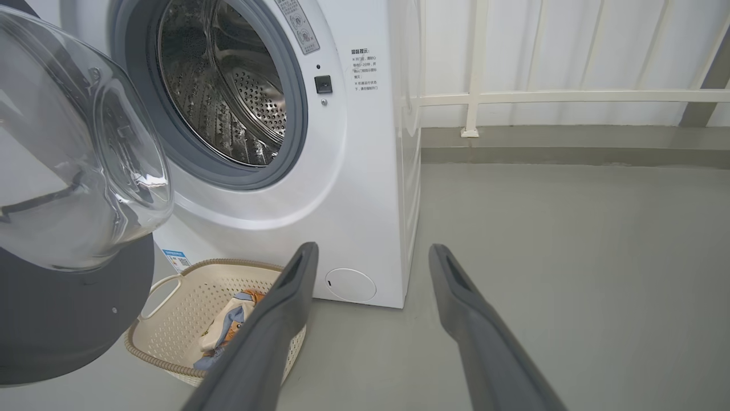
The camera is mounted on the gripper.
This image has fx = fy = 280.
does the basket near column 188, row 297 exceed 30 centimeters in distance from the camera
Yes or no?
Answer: yes
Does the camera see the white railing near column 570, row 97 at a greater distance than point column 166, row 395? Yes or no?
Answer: yes
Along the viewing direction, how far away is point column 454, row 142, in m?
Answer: 1.10 meters
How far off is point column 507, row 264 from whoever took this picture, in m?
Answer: 0.66 meters
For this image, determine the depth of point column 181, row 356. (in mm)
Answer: 536 millimeters
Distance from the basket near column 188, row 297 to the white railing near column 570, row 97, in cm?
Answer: 129 centimeters
